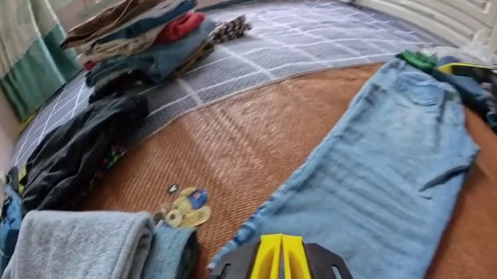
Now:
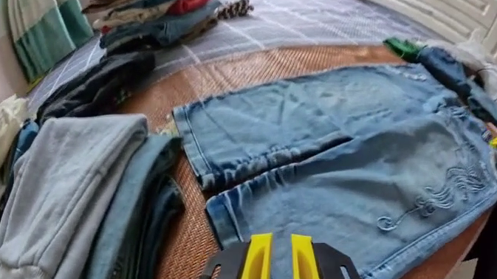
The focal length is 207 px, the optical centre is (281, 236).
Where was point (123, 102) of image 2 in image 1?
[116, 164]
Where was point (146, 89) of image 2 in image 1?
[142, 145]
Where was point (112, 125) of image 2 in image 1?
[107, 233]
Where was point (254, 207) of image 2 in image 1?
out of view
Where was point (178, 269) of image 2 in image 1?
out of view
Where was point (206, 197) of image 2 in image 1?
out of view
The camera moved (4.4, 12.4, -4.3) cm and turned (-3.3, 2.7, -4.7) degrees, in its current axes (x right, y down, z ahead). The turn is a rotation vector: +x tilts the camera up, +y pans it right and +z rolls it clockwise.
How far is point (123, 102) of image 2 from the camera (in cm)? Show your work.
Match in image 1: (116, 164)
Lens distortion: too large to triangulate
Depth ≈ 33.9 cm
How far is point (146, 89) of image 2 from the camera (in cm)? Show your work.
Match in image 1: (142, 145)
Lens distortion: too large to triangulate
Depth ≈ 35.6 cm
